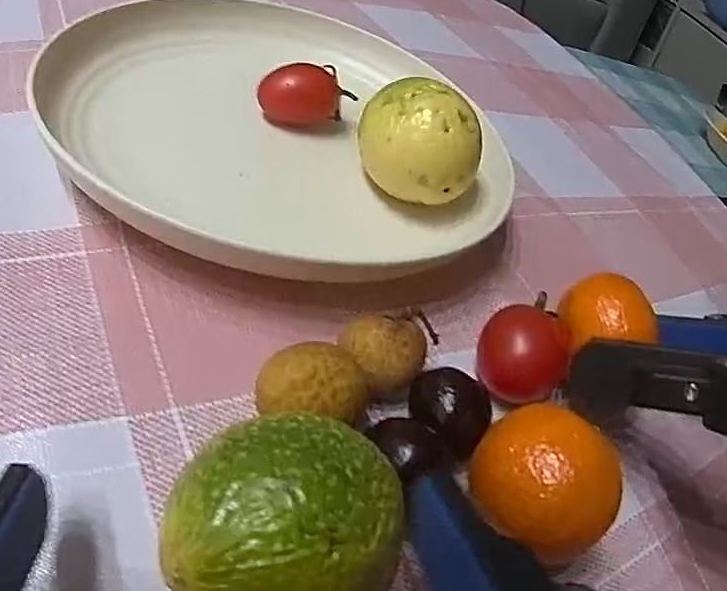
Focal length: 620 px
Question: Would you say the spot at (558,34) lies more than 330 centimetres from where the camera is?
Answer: no

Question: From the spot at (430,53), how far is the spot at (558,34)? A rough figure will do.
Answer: about 146 centimetres

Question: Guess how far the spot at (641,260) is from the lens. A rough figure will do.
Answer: about 30 centimetres

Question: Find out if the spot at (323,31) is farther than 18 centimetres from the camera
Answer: yes

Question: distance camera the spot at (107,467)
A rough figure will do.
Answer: about 13 centimetres

